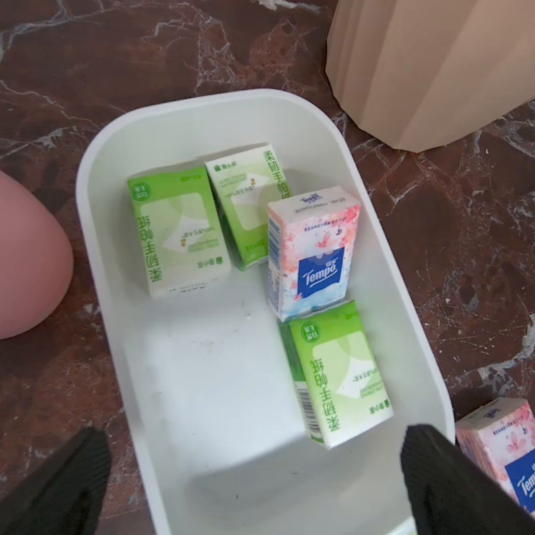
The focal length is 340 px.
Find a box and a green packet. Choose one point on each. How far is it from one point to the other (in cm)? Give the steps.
Box: pixel (312, 221), depth ≈ 19.5 cm
Green packet: pixel (339, 386), depth ≈ 21.5 cm
Difference in the image plane ≈ 9.8 cm
Depth difference = 21.5 − 19.5 = 2.0 cm
Distance = √(difference in the image plane² + depth difference²) = √(9.8² + 2.0²) = 10.0 cm
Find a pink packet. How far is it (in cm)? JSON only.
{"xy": [498, 434], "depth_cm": 23.6}
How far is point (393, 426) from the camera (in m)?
0.225
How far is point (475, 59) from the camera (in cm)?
20.2
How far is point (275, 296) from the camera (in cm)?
22.8
